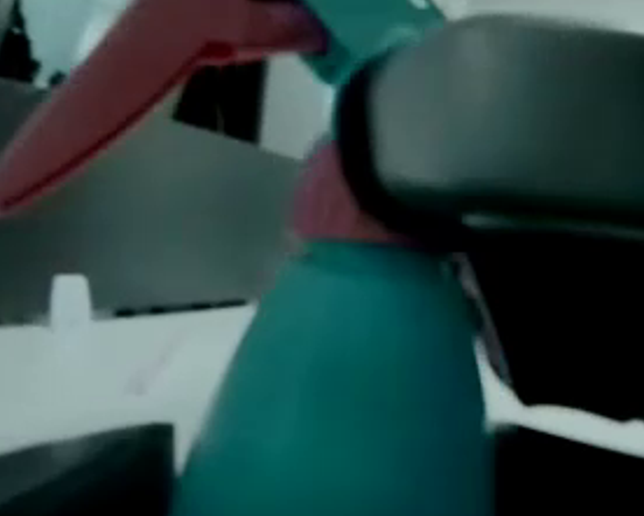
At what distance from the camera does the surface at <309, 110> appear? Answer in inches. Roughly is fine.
Roughly 36 inches
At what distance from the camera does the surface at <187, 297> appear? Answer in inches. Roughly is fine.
Roughly 18 inches
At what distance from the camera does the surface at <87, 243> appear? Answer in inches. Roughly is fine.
Roughly 13 inches
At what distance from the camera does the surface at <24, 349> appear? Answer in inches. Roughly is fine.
Roughly 10 inches
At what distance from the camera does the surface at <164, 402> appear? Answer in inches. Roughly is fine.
Roughly 9 inches
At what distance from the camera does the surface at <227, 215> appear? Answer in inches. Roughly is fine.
Roughly 19 inches
